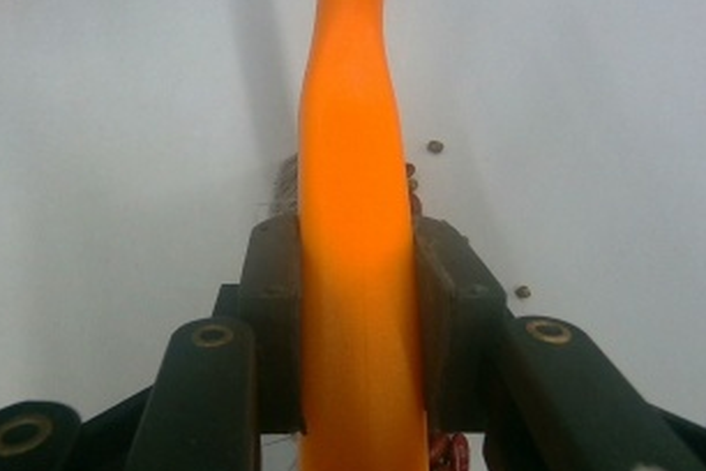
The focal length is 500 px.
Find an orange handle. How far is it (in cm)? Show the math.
Pixel: (363, 444)
Edges: (303, 263), (411, 263)
Span in the image = 411 - 303 = 108 px
True span ~ 1.9 cm
Distance = focal length * true span / span in the image = 500 * 1.9 / 108 = 8.8 cm
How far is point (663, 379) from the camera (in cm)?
15.5
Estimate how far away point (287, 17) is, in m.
0.20
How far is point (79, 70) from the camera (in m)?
0.19
